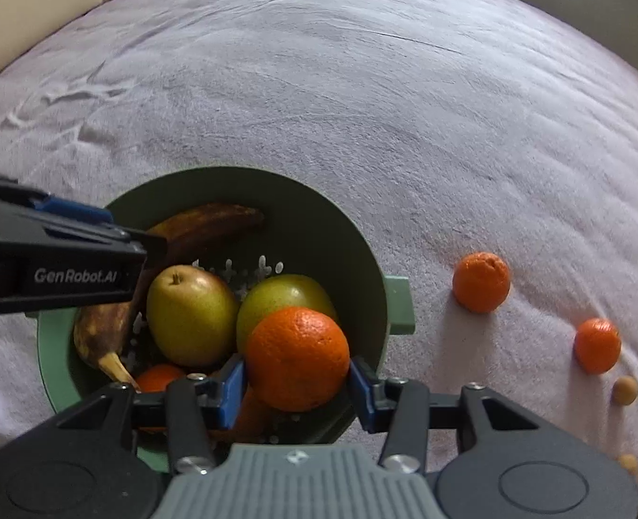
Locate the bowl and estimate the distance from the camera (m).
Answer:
(365,264), 0.198 m

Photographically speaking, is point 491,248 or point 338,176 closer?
point 491,248

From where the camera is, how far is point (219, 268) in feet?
0.863

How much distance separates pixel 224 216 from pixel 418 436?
19.1 cm

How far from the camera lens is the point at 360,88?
41.2 centimetres

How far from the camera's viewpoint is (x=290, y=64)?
17.33 inches

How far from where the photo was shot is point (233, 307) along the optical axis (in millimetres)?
210

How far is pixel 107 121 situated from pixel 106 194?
141 millimetres

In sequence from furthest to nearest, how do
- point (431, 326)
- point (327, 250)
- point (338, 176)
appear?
point (338, 176) > point (431, 326) > point (327, 250)

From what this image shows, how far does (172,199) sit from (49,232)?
0.494 feet

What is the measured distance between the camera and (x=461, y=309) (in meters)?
0.256

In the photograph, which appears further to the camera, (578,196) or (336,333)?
(578,196)

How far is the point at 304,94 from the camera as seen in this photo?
1.297 feet

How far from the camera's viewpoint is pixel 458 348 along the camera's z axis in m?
0.239

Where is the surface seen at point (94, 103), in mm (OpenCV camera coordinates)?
(-313, -228, 395)

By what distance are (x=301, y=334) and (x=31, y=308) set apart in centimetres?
9.0

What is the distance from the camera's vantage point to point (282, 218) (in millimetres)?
238

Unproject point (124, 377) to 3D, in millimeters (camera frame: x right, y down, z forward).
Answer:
(-102, 62, 160)
